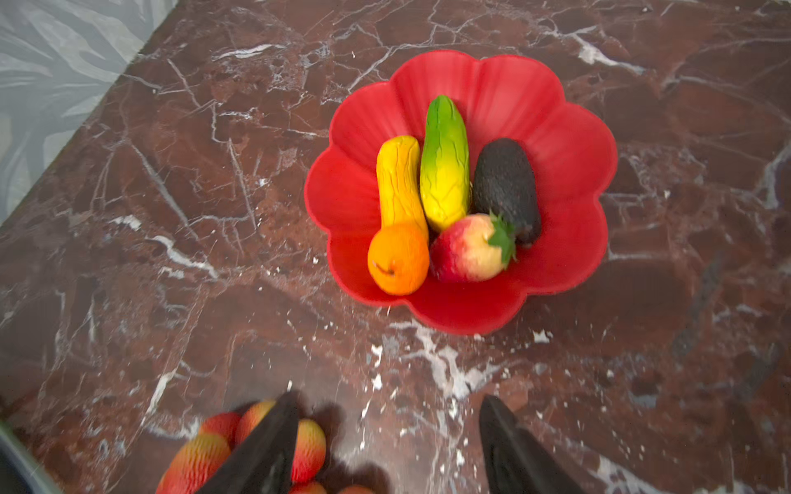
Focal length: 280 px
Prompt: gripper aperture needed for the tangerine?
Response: 4.6 centimetres

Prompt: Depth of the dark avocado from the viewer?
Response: 22.6 centimetres

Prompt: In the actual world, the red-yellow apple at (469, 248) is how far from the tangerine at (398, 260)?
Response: 5.4 centimetres

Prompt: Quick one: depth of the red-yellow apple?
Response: 20.8 centimetres

